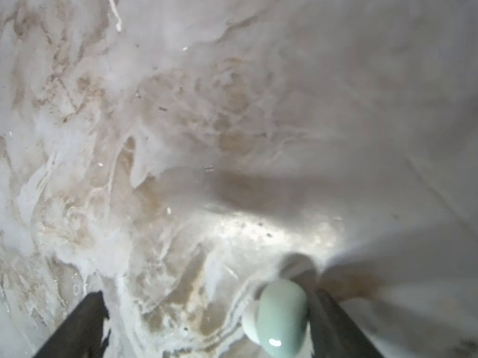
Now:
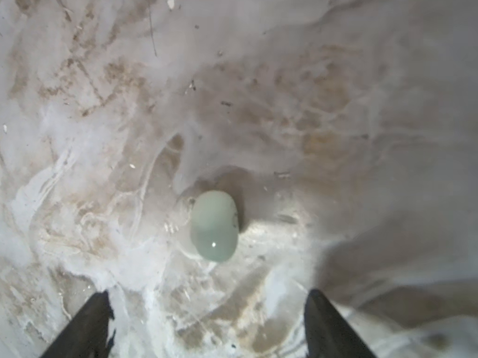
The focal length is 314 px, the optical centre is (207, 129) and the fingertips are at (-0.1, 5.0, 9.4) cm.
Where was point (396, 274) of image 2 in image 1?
[302, 259]
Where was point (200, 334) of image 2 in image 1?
[160, 318]
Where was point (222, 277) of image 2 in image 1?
[172, 263]
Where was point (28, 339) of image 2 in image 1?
[34, 324]
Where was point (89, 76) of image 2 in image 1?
[66, 88]
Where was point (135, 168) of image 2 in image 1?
[102, 166]
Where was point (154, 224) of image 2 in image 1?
[119, 215]
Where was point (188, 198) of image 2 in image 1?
[142, 192]
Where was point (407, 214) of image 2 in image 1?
[303, 202]
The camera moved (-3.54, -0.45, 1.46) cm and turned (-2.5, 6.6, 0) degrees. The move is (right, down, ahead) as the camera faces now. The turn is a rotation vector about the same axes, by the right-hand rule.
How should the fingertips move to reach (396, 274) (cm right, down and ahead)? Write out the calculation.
Same point in image 1: (302, 259)
Lens distortion: small
Corrected for the turn = (302, 259) rotated by (2.5, -6.6, 0) degrees = (262, 240)
Shift in x = 262 - 396 = -134 px
Pixels from centre = 262 - 207 = 55 px
Depth = (focal length × move right - pixels from centre × move ahead) / shift = (314 × (-3.54) - 55 × 1.46) / (-134) = (-1111.56 - 80.3) / (-134) = -1191.86 / (-134) = 8.9 cm
Right of the camera ≈ 5.4 cm
Down from the camera ≈ 3.9 cm
Offset = (right, down, depth) - fingertips = (5.4, 3.9, 8.9) - (-0.1, 5.0, 9.4) = (5.5, -1.1, -0.5) cm
Between the fingers? no
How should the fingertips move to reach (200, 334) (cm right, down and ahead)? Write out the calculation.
Same point in image 1: (160, 318)
Lens distortion: small
Corrected for the turn = (160, 318) rotated by (2.5, -6.6, 0) degrees = (124, 304)
Shift in x = 124 - 200 = -76 px
Pixels from centre = 124 - 207 = -83 px
Depth = (focal length × move right - pixels from centre × move ahead) / shift = (314 × (-3.54) - (-83) × 1.46) / (-76) = (-1111.56 - (-121.18)) / (-76) = -990.38 / (-76) = 13.0 cm
Right of the camera ≈ -0.3 cm
Down from the camera ≈ 8.0 cm
Offset = (right, down, depth) - fingertips = (-0.3, 8.0, 13.0) - (-0.1, 5.0, 9.4) = (-0.2, 3.0, 3.6) cm
Between the fingers? no
